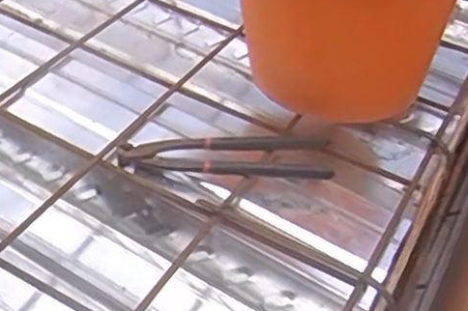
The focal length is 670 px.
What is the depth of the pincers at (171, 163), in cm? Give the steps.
Opposite edges: (118, 149), (323, 149)
Real size: about 22.1 cm
Size in pixels = 323 - 118 = 205 px
Depth = focal length * real size / size in pixels = 670 * 22.1 / 205 = 72.2 cm
